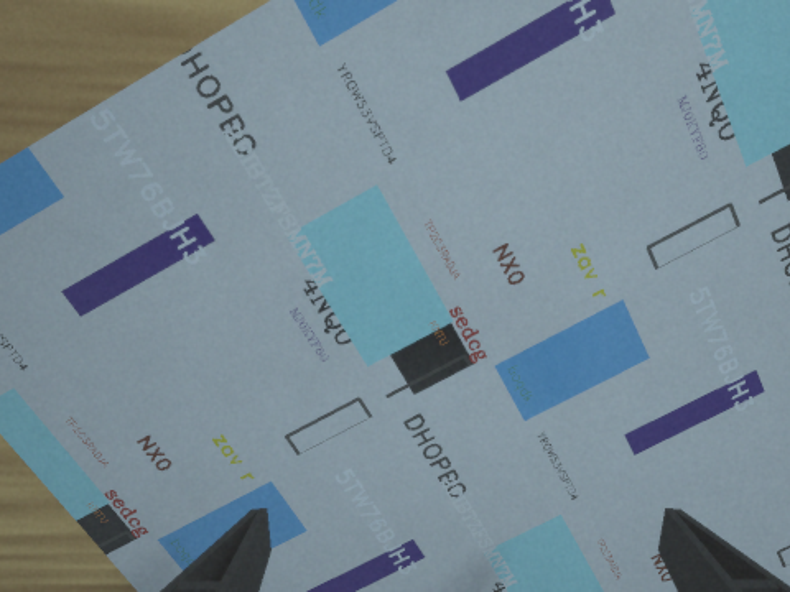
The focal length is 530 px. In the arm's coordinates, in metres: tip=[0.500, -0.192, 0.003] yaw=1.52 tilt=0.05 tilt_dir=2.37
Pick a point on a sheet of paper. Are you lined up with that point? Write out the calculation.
Sheet of paper: at (481, 293)
Where the gripper would land: (452, 449)
Error right in the picture: about 0.006 m
Error up in the picture: about 0.041 m
Picture right, in the arm's axes = (cos(yaw), sin(yaw)) = (cos(1.52), sin(1.52)) = (0.051, 0.999)
Picture up, in the arm's axes = (-sin(yaw), cos(yaw)) = (-0.999, 0.051)
Move = error right * picture right + error up * picture up = 0.006 * (0.051, 0.999) + 0.041 * (-0.999, 0.051) = (-0.041, 0.008) m
New position = tip + move = (0.500, -0.192) + (-0.041, 0.008) = (0.459, -0.184) m
Distance to move = sqrt((-0.041)^2 + 0.008^2) = 0.042 m
Lined up (within 0.02 m)? 0.042 >= 0.02, so no
